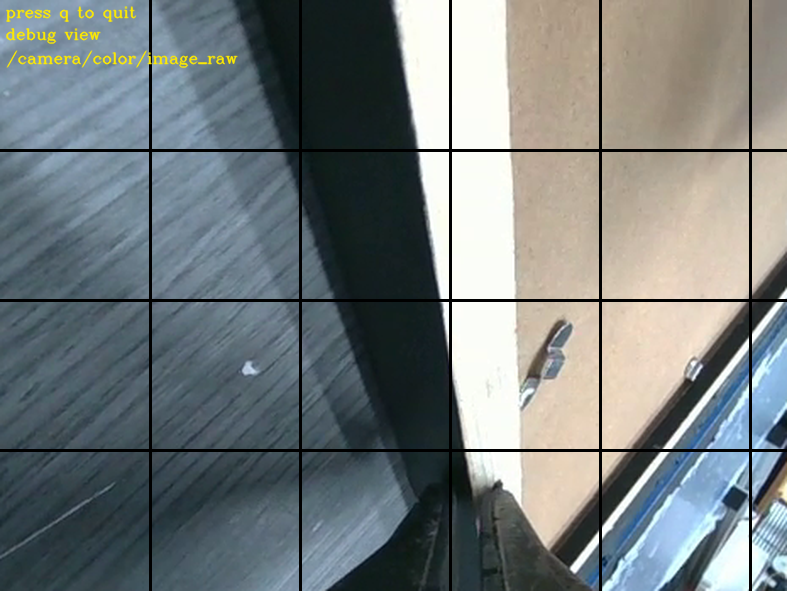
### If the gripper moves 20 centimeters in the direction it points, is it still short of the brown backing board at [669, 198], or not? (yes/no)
no

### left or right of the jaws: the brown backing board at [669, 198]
right

